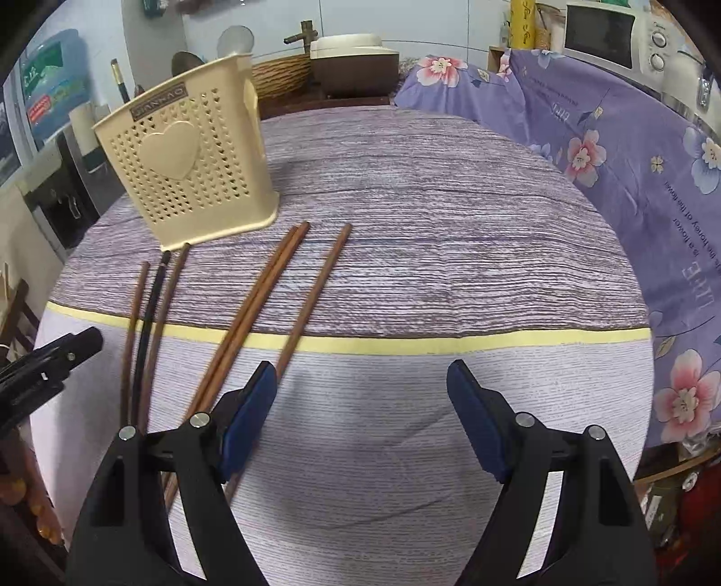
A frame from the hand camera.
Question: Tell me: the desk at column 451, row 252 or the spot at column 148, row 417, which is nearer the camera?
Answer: The spot at column 148, row 417 is closer to the camera.

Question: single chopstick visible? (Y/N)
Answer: Y

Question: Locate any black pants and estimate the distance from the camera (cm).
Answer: I can't spot any black pants.

